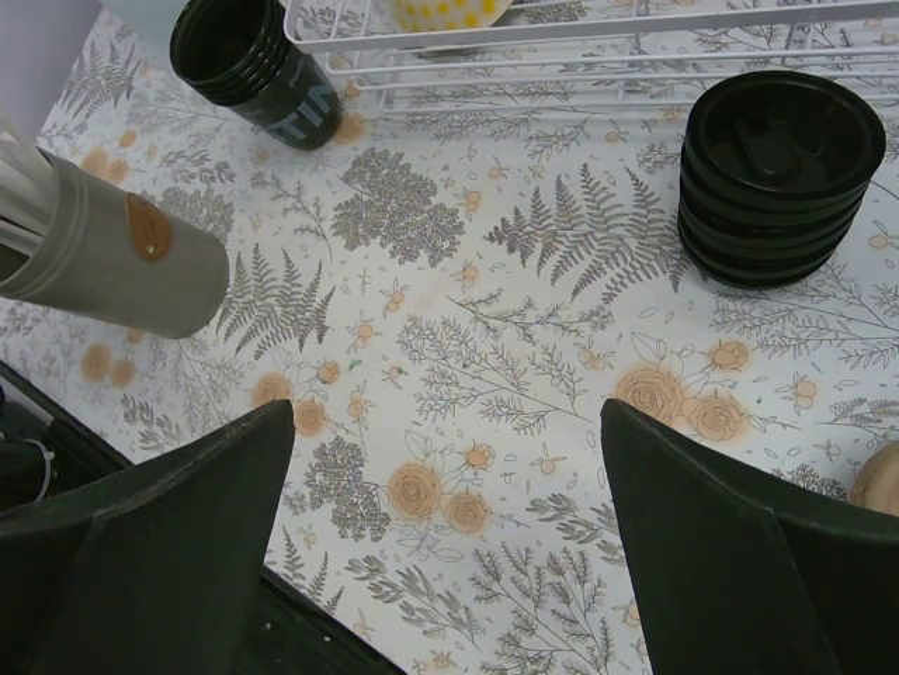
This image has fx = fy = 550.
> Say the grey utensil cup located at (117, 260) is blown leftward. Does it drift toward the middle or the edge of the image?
the edge
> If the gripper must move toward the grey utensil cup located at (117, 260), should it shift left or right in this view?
left
